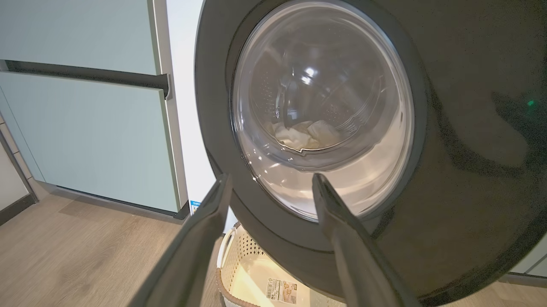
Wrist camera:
[request] The cream basket at pixel x=239, y=277 is less than 0.4 m from camera, true?
[reply] no
[request] The surface at x=201, y=92: less than 0.7 m from camera?
[reply] yes
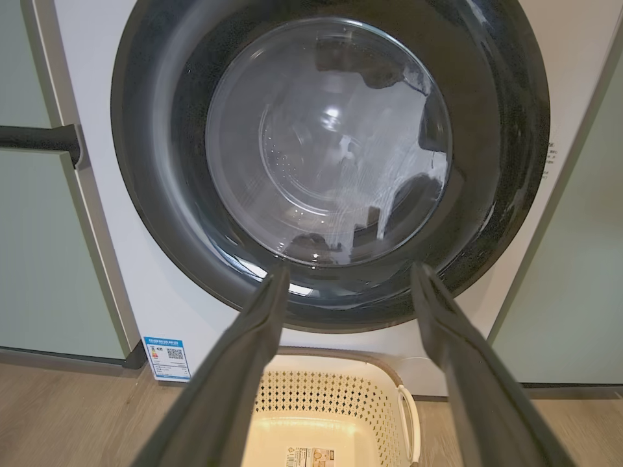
[request] The washing machine door at pixel x=151, y=213 is less than 0.56 m from camera, true?
[reply] yes
[request] The dark bar handle at pixel x=2, y=135: less than 0.2 m from camera?
[reply] no
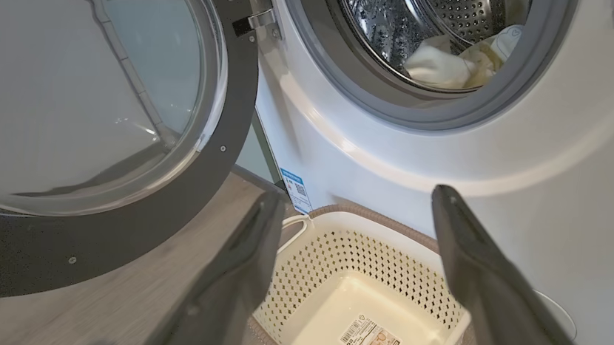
[request] The grey gasket at pixel x=552, y=34 is less than 0.52 m from camera, true?
[reply] yes
[request] The clothes at pixel x=456, y=60: less than 0.3 m from camera?
[reply] no
